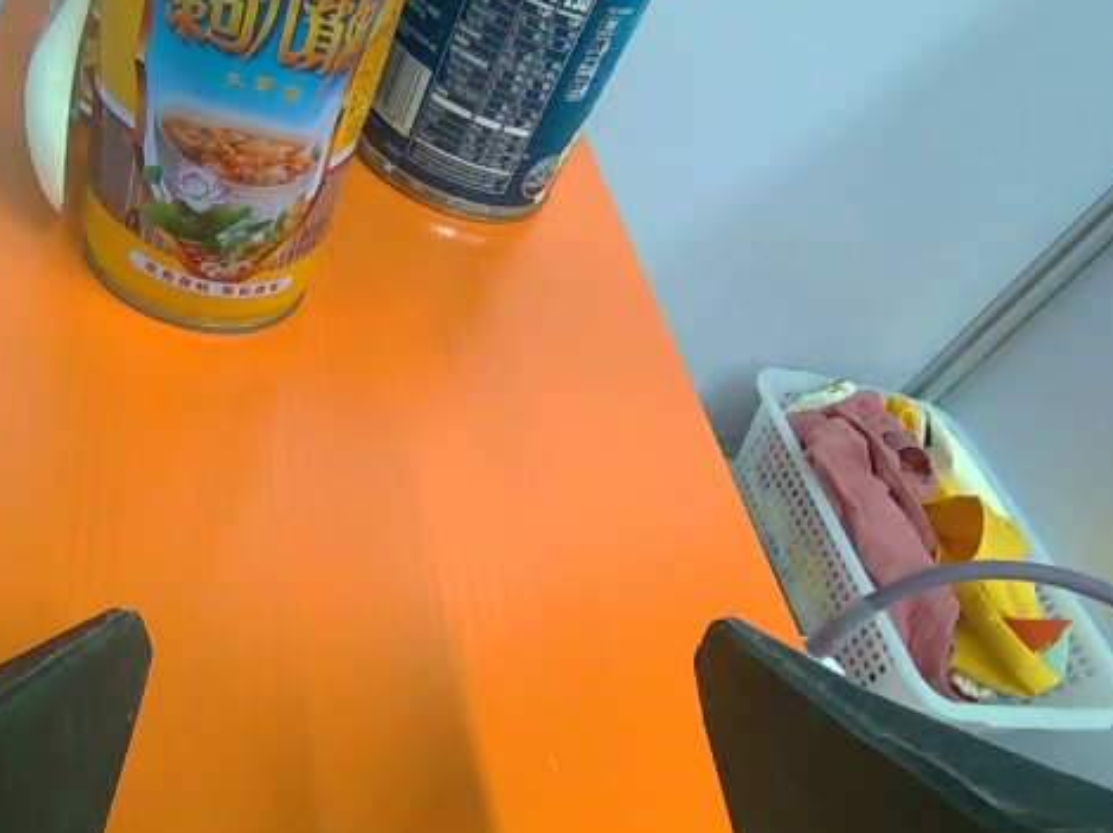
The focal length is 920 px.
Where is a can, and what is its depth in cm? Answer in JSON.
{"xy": [230, 43], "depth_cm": 18.8}
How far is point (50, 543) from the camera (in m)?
0.193
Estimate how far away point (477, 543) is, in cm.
23.7
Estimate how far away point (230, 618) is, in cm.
19.8
